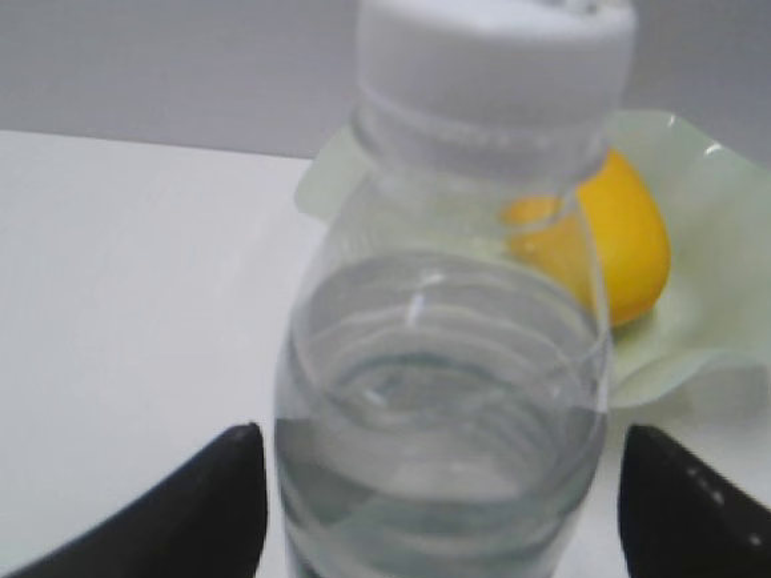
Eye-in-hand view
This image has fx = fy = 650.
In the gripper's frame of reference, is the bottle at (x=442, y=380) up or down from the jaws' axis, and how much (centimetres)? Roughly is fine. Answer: 5 down
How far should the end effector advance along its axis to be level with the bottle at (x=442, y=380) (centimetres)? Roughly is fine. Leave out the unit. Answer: 12
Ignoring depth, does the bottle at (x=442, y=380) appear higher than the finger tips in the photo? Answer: yes
